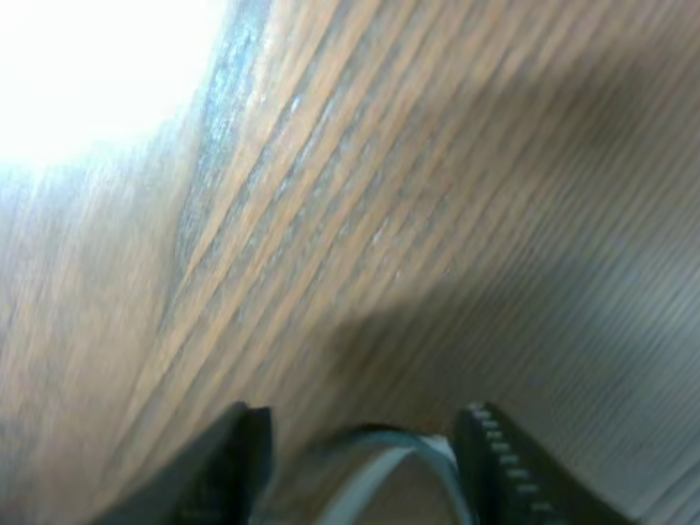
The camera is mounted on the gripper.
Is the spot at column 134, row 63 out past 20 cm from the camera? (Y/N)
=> N
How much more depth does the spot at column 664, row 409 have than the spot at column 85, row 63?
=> 6 cm
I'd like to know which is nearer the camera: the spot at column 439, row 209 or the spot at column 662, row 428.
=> the spot at column 439, row 209
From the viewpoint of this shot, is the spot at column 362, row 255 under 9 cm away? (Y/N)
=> N
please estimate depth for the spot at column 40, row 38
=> 10 cm
